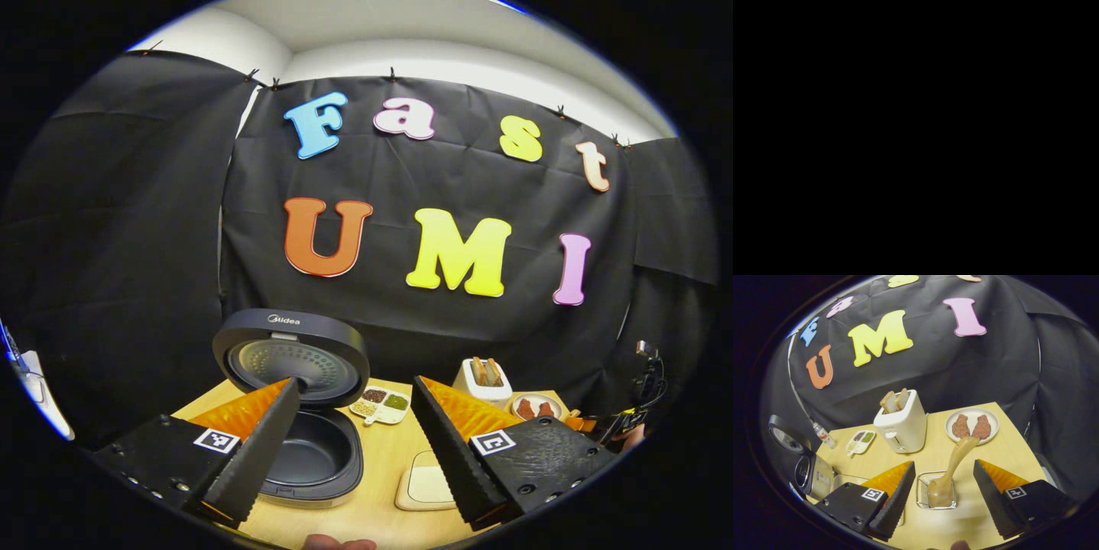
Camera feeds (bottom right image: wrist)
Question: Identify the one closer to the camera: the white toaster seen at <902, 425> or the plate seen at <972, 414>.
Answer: the white toaster

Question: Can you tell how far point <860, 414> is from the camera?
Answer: 78.3 centimetres

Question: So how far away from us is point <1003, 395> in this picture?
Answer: 60.3 centimetres

